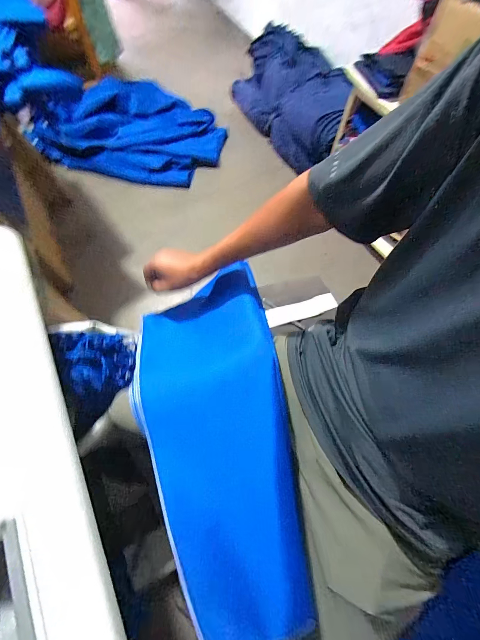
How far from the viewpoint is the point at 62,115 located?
4.360 ft

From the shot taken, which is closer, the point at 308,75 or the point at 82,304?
the point at 82,304

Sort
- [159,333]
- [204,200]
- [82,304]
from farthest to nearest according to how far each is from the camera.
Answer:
[204,200] > [82,304] > [159,333]

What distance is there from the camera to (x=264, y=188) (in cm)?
177.7

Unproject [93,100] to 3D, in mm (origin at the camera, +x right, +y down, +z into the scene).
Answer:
(-688, -1035, 1372)

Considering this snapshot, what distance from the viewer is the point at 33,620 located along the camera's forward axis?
28.5cm

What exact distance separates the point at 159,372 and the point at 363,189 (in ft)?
1.455

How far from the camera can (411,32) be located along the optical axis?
92.8 cm

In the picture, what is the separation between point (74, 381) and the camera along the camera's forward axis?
0.530 m

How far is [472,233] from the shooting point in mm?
241

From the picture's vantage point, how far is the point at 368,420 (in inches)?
15.64

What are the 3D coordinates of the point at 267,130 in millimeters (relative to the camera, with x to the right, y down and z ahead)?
(153, -1050, 1618)

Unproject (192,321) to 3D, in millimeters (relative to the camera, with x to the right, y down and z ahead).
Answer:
(-95, 3, 578)

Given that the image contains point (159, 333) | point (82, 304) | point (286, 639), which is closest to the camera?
point (286, 639)

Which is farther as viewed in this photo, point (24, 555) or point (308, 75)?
point (308, 75)

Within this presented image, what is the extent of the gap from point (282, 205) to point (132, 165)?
1235 millimetres

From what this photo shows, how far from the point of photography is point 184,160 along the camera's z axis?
57.48 inches

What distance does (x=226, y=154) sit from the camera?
5.264 ft

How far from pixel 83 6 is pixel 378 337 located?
1863mm

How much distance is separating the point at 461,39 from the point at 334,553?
46.68 inches

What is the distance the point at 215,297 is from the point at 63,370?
0.304 m

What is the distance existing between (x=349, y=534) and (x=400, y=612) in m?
0.100
